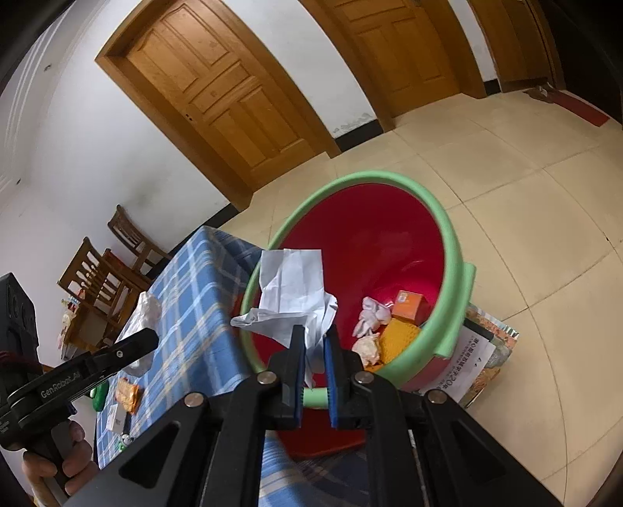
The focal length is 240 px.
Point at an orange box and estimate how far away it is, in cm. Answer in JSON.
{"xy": [407, 304], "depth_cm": 35.9}
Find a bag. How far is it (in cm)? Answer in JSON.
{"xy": [146, 312], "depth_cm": 16.5}
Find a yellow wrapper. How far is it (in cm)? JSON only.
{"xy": [397, 339], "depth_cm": 35.7}
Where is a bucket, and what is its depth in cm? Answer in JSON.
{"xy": [452, 250], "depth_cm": 15.6}
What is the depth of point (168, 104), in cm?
130.3
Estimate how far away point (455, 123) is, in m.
1.108
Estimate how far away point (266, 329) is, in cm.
12.5
